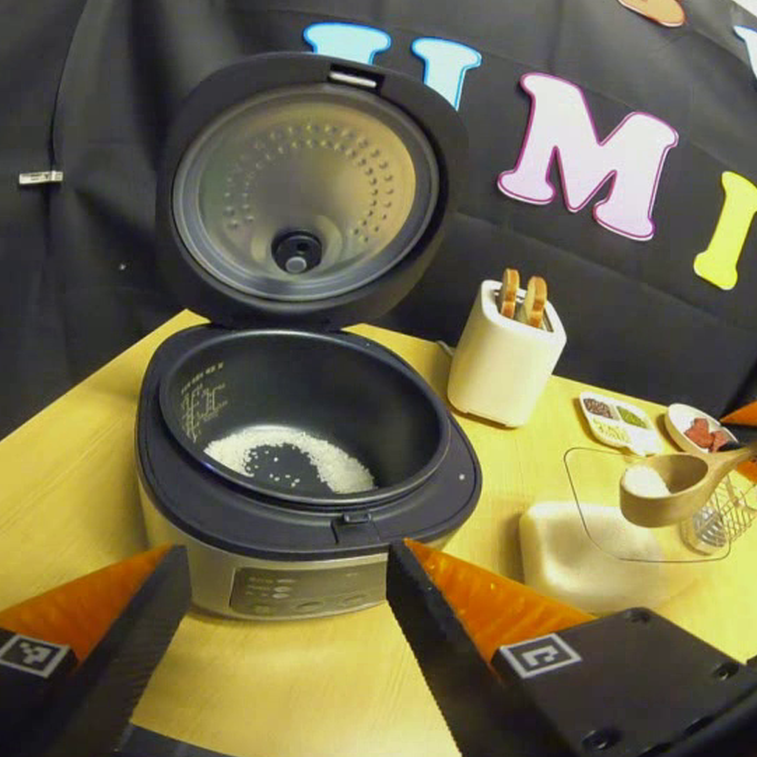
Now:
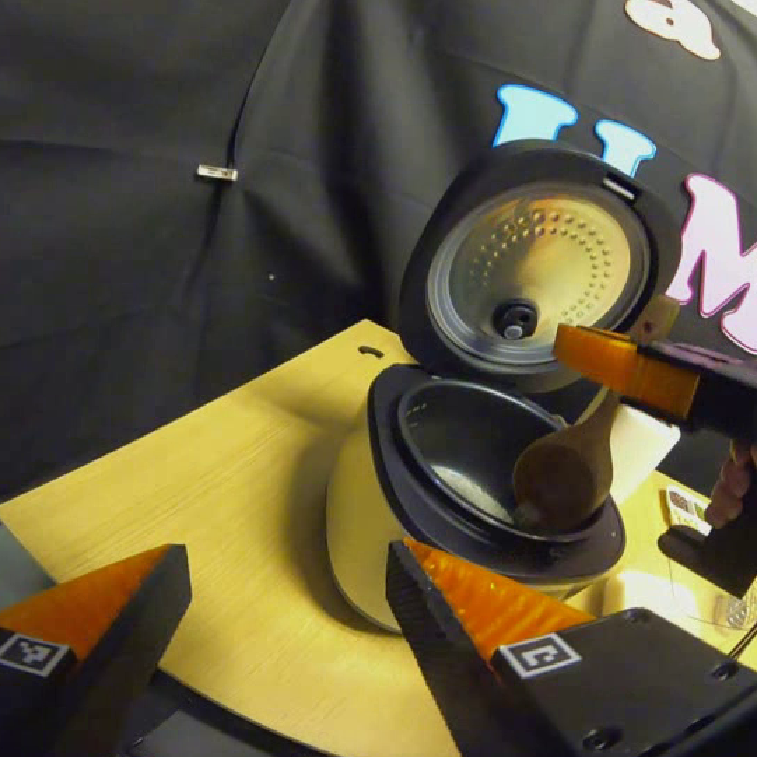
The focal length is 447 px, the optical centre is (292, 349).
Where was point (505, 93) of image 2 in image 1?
[312, 33]
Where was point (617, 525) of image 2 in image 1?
[468, 463]
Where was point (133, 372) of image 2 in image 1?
[13, 393]
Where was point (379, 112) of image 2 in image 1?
[186, 81]
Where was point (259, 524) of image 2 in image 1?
[97, 520]
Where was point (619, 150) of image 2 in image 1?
[441, 64]
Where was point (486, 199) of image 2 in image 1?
[204, 128]
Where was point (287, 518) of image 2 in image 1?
[126, 509]
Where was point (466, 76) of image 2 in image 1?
[272, 26]
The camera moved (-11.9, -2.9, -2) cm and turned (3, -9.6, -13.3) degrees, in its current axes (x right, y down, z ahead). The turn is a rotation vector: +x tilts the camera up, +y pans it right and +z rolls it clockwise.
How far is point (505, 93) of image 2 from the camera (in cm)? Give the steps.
Same point in image 1: (312, 33)
Lens distortion: too large to triangulate
Depth ~ 65.1 cm
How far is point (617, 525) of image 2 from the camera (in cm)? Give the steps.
Same point in image 1: (468, 463)
Lens distortion: too large to triangulate
Depth ~ 26.0 cm
